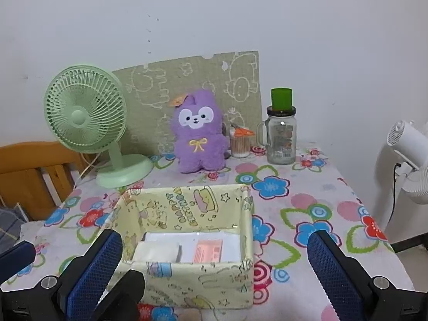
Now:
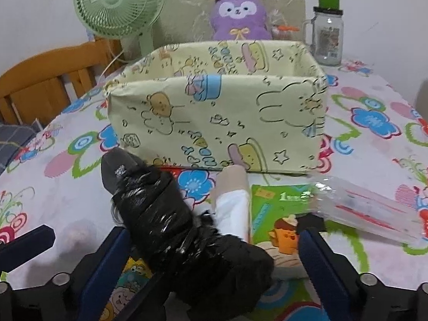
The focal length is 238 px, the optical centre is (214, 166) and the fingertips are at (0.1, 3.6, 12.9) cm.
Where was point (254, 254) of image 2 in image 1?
out of view
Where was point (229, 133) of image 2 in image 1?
[183, 292]
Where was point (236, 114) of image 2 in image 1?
[186, 285]
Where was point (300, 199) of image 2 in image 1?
out of view
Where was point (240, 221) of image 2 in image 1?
out of view
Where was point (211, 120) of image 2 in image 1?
[169, 286]
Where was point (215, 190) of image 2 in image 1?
out of view
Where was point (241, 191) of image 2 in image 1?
out of view
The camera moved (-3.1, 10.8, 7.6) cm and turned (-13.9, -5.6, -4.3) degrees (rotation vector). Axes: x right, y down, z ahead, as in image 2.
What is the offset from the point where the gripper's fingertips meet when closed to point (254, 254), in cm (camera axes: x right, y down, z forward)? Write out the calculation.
Same point in image 1: out of view, so can't triangulate
Estimated depth ≈ 11.9 cm
Right of the camera ≈ 2.1 cm
Down from the camera ≈ 4.7 cm
From the fingertips = (right, down, depth) − fingertips = (2.1, 4.7, 11.9) − (0.1, 3.6, 12.9) = (2.0, 1.1, -1.0) cm
Between the fingers? maybe
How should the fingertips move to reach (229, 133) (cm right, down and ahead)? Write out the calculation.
Same point in image 1: (183, 292)
Lens distortion: too large to triangulate
Estimated depth ≈ 19.8 cm
Right of the camera = (x − centre x) × depth ÷ focal length = (229 − 214) × 19.8 ÷ 238 = 1.2 cm
Down from the camera = (y − centre y) × depth ÷ focal length = (133 − 166) × 19.8 ÷ 238 = -2.7 cm
From the fingertips = (right, down, depth) − fingertips = (1.2, -2.7, 19.8) − (0.1, 3.6, 12.9) = (1.1, -6.3, 6.9) cm
Between the fingers? no
